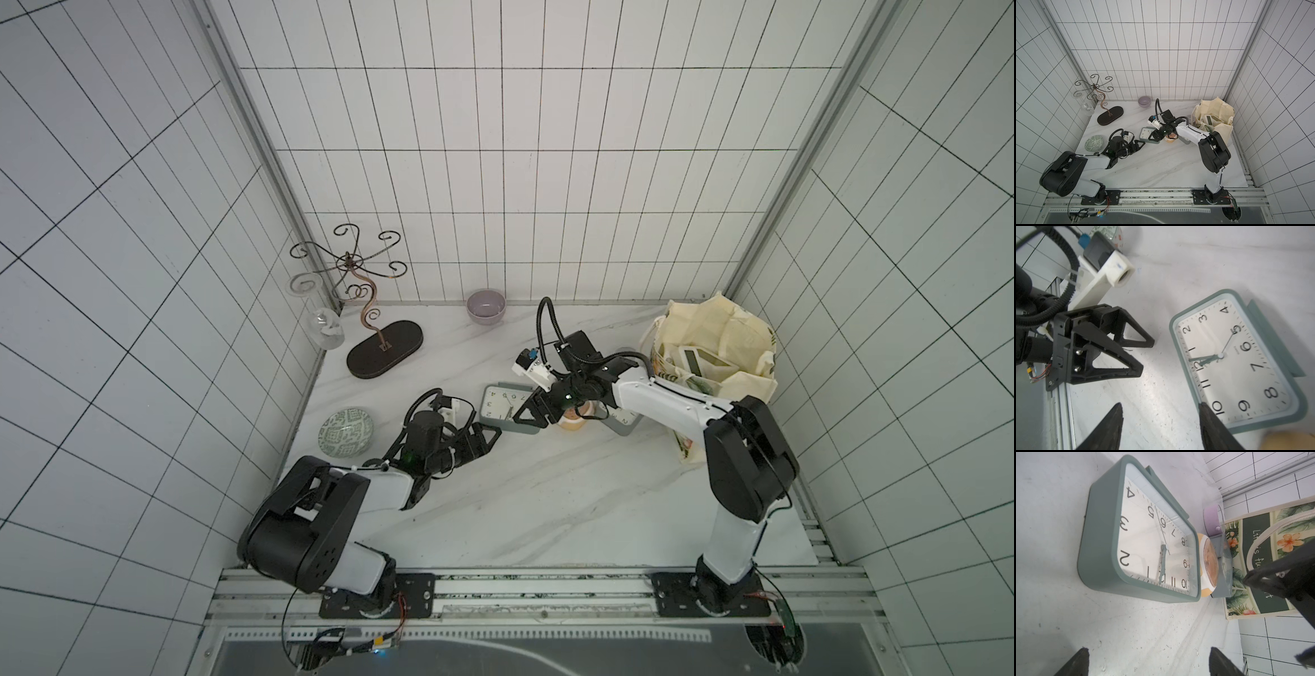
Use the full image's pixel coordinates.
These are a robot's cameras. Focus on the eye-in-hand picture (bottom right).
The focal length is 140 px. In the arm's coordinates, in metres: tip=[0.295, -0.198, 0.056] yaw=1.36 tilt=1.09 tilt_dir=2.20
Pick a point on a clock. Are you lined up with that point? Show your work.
Clock: pixel (1155, 539)
Spot straight below the gripper: (1107, 645)
Gap right in the picture ~ 0.021 m
Gap up in the picture ~ 0.087 m
Picture right, in the arm's axes = (cos(yaw), sin(yaw)) = (cos(1.36), sin(1.36)) = (0.209, 0.978)
Picture up, in the arm's axes = (-sin(yaw), cos(yaw)) = (-0.978, 0.209)
Move = gap right * picture right + gap up * picture up = 0.021 * (0.209, 0.978) + 0.087 * (-0.978, 0.209) = (-0.081, 0.039) m
New position = tip + move = (0.295, -0.198) + (-0.081, 0.039) = (0.214, -0.159) m
Distance to move = sqrt((-0.081)**2 + 0.039**2) = 0.090 m
Lined up (within 0.02 m)? 0.090 >= 0.02, so no
